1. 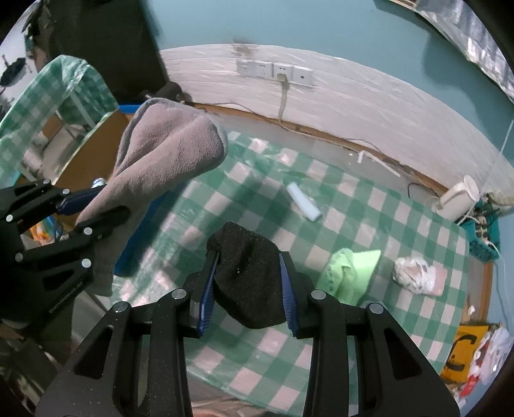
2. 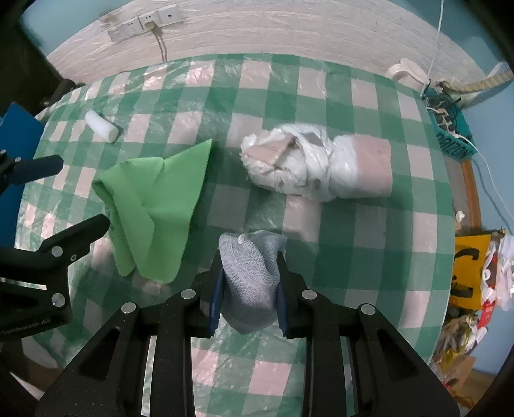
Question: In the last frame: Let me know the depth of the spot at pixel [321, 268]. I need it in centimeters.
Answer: 14.1 cm

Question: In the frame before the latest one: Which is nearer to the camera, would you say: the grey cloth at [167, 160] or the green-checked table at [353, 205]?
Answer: the grey cloth

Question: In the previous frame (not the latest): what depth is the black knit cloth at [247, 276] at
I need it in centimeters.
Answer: 10.1 cm

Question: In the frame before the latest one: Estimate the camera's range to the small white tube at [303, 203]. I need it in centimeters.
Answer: 30.3 cm

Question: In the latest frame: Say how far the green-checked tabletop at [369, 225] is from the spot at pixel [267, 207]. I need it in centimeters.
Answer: 8.8 cm

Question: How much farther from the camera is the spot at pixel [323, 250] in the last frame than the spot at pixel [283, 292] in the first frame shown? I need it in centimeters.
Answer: 5.3 cm

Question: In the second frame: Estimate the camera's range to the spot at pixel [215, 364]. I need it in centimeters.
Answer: 12.2 cm

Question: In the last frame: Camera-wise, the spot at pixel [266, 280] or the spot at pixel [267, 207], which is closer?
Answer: the spot at pixel [266, 280]

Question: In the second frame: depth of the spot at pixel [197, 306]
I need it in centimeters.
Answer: 7.3 cm

